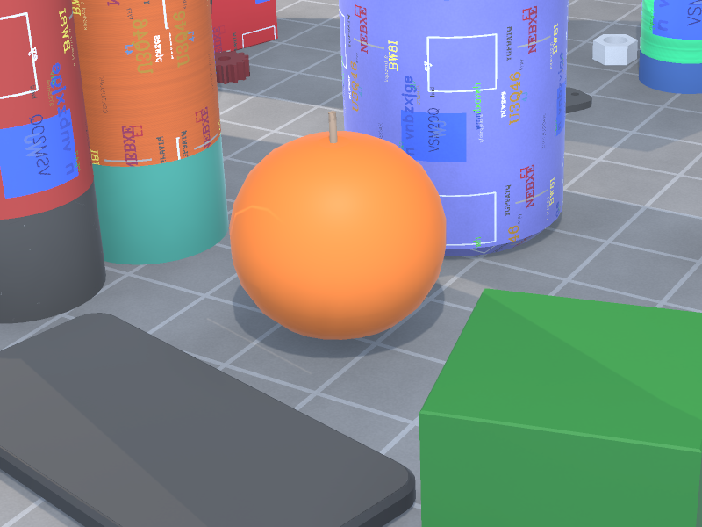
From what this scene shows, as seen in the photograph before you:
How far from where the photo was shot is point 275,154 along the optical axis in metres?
0.48

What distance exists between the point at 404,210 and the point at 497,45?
81 millimetres

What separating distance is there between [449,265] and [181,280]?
0.325 ft

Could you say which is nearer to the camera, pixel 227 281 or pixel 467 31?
pixel 467 31

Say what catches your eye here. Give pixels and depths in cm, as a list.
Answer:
- nut (614, 49): 73.2 cm

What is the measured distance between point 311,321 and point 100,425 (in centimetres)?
7.6

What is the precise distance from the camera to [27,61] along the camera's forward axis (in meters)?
0.48

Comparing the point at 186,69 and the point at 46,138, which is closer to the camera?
the point at 46,138

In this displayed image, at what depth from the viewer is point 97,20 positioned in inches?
20.15

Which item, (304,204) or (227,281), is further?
(227,281)

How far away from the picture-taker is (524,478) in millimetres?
334

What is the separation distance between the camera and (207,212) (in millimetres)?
557

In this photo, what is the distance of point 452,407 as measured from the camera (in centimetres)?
33.6

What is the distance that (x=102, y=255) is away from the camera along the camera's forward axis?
53.8 centimetres

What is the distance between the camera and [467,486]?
0.34 m

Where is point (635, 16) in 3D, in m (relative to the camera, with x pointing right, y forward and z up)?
(0.157, 0.807, 0.136)

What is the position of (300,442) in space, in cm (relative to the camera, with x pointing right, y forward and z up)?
(-1.5, 42.6, -5.2)

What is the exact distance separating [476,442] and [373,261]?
0.13 meters
